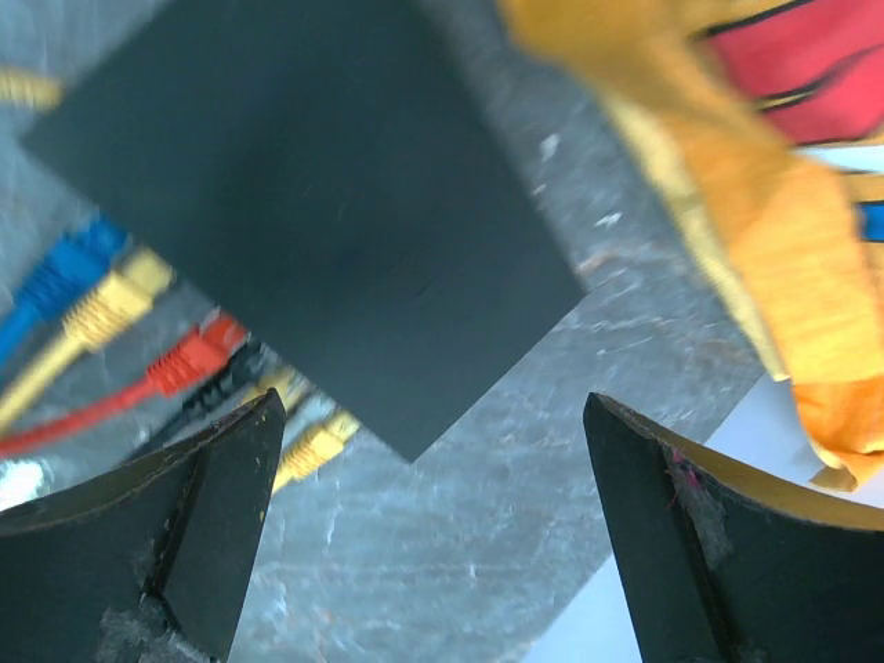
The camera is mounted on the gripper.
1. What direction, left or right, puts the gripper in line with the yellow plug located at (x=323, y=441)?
From what I can see, left.
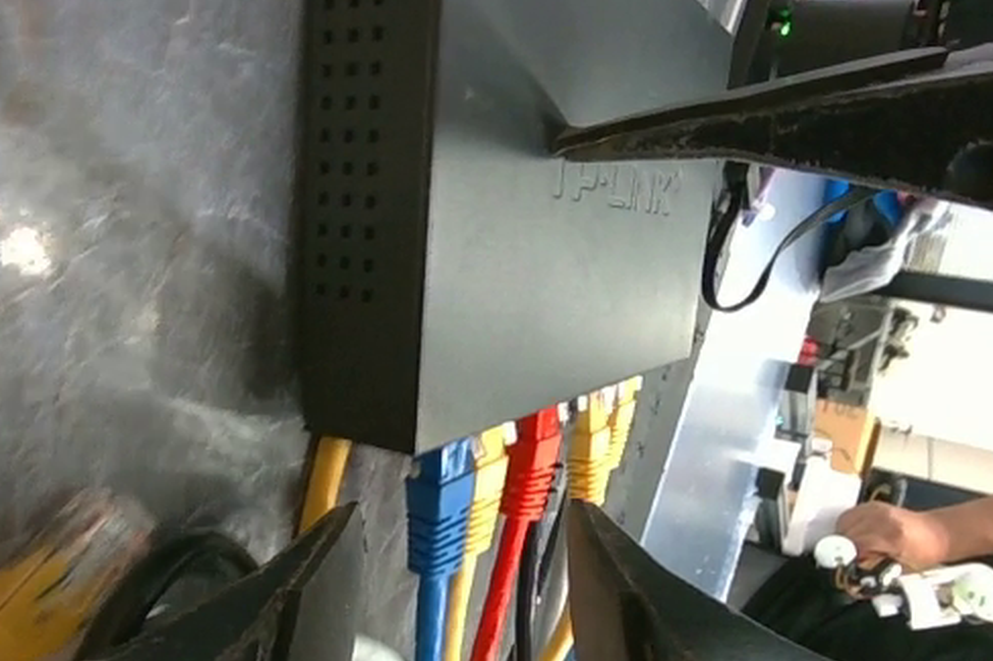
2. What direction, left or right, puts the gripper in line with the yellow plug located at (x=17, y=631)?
From what I can see, left.
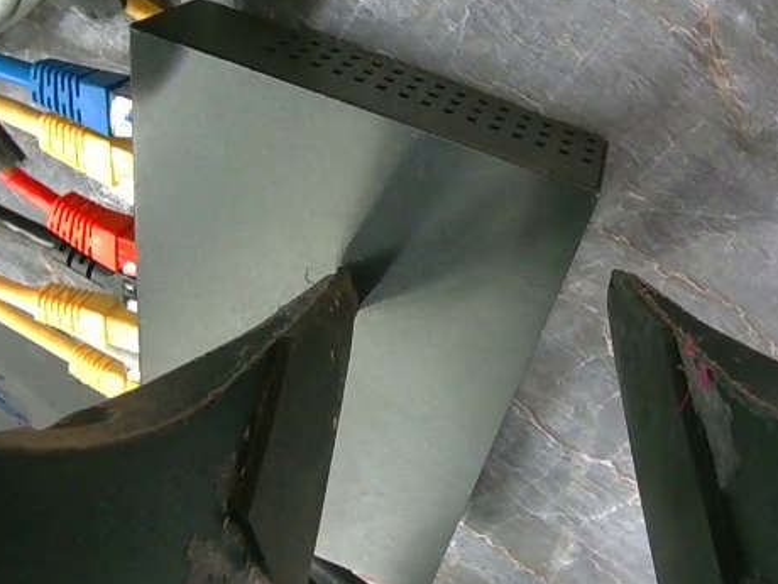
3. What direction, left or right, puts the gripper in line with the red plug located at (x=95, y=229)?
From what I can see, left.
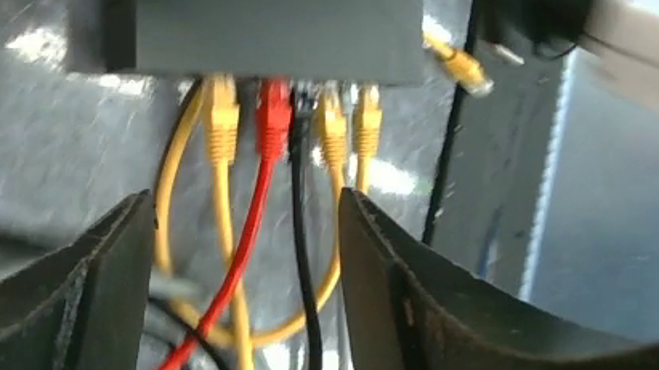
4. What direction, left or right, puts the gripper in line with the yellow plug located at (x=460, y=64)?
From what I can see, right.
